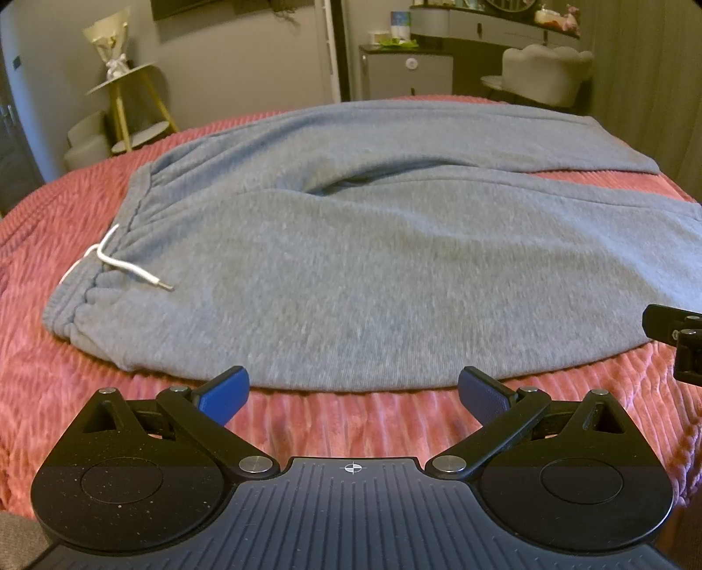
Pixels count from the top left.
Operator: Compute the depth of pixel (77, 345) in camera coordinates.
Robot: about 23.9 centimetres
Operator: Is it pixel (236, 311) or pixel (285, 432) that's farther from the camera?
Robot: pixel (236, 311)
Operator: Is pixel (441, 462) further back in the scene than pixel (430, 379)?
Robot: no
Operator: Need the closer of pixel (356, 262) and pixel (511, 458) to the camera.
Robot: pixel (511, 458)
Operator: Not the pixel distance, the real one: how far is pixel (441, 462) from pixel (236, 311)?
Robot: about 23.0 centimetres
